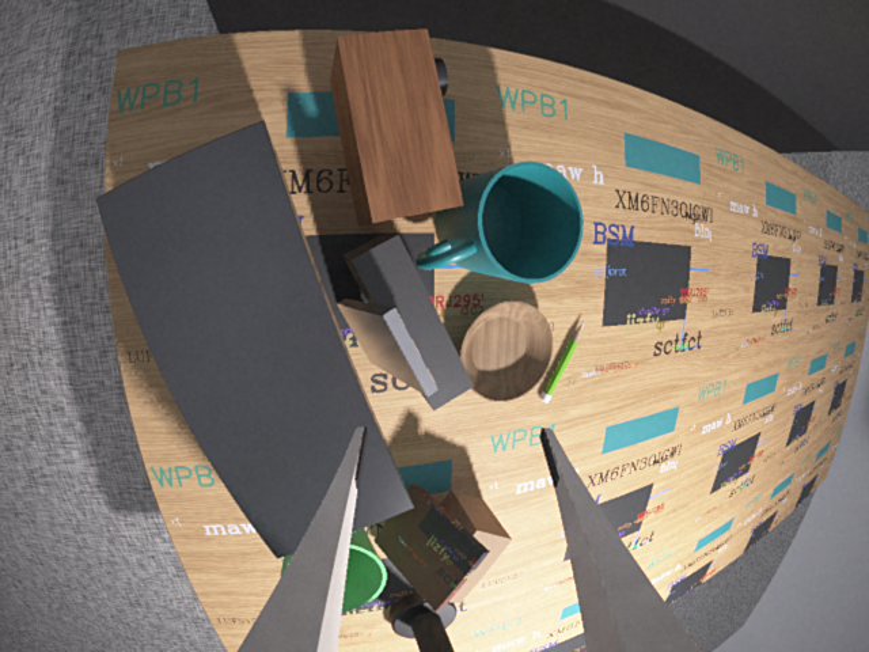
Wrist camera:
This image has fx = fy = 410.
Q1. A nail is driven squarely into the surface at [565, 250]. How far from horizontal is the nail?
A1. approximately 1°

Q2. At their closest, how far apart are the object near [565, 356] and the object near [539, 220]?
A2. approximately 11.1 centimetres

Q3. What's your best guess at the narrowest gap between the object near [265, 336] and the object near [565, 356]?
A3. approximately 17.1 centimetres

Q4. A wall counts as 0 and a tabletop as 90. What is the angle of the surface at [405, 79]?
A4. approximately 90°

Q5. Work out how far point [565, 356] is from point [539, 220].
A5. approximately 15.2 centimetres

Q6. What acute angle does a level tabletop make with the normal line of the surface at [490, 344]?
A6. approximately 90°

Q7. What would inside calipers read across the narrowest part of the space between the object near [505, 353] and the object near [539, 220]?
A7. approximately 2.7 centimetres

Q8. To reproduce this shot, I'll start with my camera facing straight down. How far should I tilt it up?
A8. approximately 21°

